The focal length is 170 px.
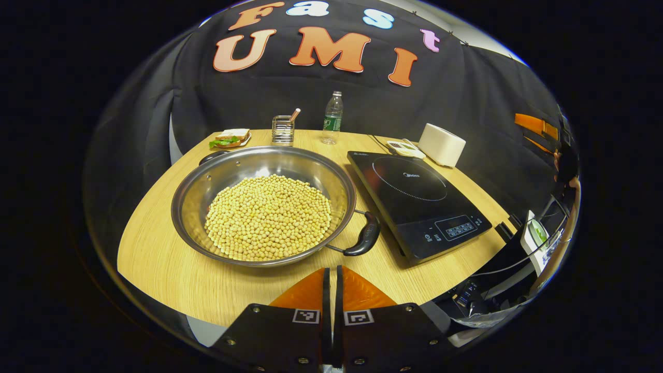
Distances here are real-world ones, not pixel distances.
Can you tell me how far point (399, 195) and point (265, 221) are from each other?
23.9 centimetres

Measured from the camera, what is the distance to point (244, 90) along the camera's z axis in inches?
23.79

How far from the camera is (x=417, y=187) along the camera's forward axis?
324 mm

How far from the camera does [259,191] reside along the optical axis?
289 mm

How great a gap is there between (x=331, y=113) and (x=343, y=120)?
288 mm

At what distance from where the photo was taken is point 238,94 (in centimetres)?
60.8

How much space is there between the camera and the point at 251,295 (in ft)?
0.481

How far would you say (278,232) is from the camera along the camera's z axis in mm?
225

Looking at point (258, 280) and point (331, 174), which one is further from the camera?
point (331, 174)

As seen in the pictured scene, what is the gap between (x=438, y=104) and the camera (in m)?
0.672

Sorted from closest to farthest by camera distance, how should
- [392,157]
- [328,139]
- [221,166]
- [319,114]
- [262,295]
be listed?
[262,295], [221,166], [392,157], [328,139], [319,114]

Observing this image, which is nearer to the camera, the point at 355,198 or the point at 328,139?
the point at 355,198

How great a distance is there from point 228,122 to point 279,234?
84.2cm

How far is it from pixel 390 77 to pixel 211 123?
3.243 feet

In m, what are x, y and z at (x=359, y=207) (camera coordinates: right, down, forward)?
(0.053, 0.041, 0.313)

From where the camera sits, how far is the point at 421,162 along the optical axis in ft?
1.467

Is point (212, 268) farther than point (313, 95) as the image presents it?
No

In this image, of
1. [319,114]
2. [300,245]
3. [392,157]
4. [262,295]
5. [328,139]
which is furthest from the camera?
[319,114]

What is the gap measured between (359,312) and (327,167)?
0.881 feet

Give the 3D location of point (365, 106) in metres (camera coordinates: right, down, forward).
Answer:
(0.170, -0.470, 0.724)

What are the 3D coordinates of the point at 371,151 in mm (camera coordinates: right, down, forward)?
(146, -157, 575)

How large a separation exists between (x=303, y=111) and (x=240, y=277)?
0.812 meters

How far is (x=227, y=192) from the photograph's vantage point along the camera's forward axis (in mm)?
265
